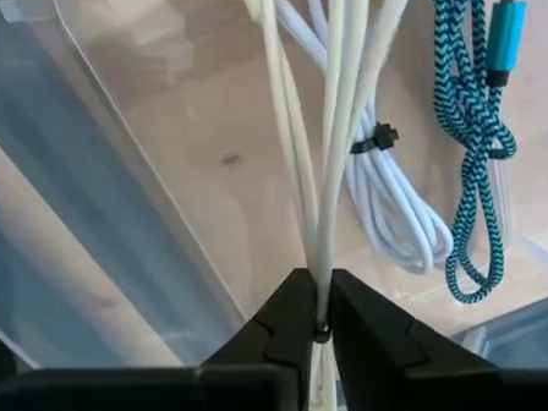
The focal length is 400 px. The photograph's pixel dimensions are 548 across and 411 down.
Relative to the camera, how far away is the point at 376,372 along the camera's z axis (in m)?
0.07

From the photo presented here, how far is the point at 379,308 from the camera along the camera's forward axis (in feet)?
0.26

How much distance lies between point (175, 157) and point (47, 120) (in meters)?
0.04

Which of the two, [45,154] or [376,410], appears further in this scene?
[45,154]

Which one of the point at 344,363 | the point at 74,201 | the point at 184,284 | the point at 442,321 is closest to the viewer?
the point at 344,363

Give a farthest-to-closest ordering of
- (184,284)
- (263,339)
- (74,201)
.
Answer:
(184,284), (74,201), (263,339)

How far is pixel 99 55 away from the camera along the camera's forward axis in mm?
123

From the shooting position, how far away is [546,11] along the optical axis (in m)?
0.14

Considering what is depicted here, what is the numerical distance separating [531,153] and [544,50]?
4.0 cm

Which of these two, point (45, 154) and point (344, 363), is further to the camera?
point (45, 154)

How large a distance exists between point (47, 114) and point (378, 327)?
120 millimetres

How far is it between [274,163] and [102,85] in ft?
0.20

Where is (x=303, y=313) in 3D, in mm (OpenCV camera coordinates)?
(6, 21, 77)

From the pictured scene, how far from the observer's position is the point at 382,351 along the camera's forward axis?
6.4cm

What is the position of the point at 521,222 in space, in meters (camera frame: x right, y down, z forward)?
(0.112, 0.008, 0.176)

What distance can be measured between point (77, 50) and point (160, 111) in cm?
2.9

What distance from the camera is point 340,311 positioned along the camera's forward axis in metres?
0.09

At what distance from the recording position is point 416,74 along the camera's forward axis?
129 millimetres

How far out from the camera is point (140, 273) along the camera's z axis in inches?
6.30

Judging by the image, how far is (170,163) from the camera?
14.1 centimetres

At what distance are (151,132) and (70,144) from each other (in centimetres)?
2.7

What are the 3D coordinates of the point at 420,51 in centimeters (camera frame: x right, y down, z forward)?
(4.6, -4.9, 12.5)

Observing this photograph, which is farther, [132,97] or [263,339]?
[132,97]
